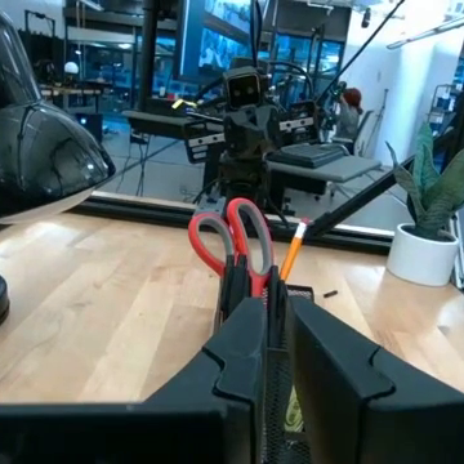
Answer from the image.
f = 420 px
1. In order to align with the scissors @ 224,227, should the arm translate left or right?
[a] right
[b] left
b
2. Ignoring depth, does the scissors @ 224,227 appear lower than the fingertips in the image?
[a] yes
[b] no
b
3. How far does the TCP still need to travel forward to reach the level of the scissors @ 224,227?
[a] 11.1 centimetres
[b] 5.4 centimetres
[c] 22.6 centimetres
c
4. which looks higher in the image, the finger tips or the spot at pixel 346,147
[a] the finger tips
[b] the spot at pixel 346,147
b
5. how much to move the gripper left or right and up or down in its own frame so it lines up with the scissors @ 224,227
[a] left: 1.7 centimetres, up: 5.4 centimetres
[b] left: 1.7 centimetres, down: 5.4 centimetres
b
